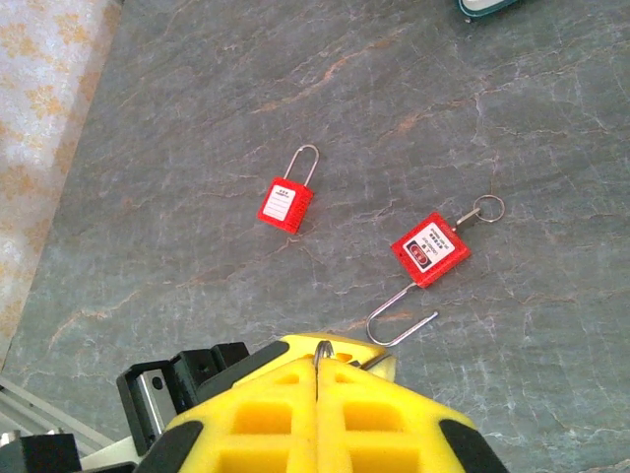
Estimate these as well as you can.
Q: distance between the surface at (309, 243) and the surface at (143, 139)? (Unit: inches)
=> about 12.6 inches
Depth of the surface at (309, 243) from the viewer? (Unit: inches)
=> about 14.2 inches
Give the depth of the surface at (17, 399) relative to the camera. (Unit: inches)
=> about 20.3 inches
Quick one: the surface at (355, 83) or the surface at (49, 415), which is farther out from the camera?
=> the surface at (49, 415)
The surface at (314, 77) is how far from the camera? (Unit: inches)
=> about 16.1 inches
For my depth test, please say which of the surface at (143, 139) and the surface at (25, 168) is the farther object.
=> the surface at (25, 168)
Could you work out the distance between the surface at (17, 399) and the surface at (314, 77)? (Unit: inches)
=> about 22.5 inches
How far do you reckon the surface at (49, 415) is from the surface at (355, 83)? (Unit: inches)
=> about 21.2 inches
